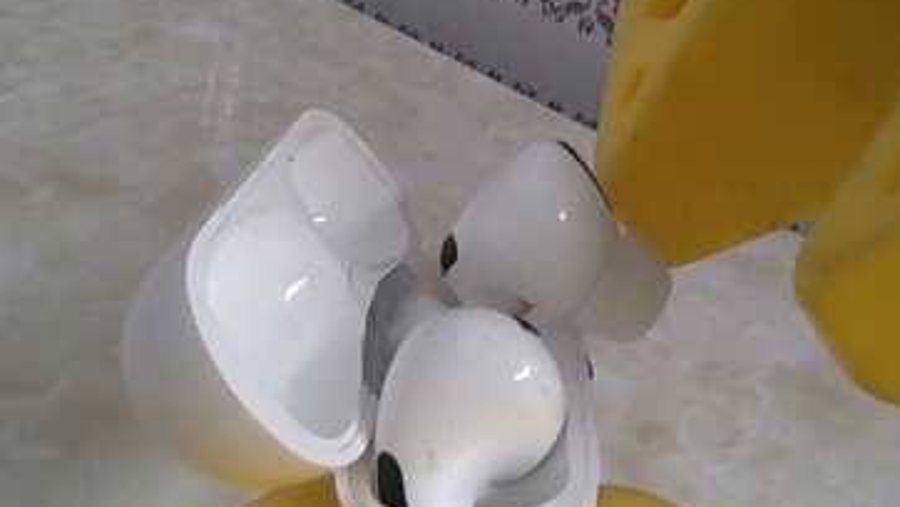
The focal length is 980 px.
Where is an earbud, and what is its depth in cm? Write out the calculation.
Location: (473, 391)
Opposite edges: (379, 412), (563, 412)
Apparent span = 563 - 379 = 184 px
Real span ≈ 1.6 cm
Depth = focal length × real span / apparent span = 980 × 1.6 / 184 = 8.5 cm
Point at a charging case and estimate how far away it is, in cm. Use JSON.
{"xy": [247, 319], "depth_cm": 8.3}
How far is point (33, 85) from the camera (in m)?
0.573
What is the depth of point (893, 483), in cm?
49.1
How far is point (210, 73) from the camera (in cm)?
64.4
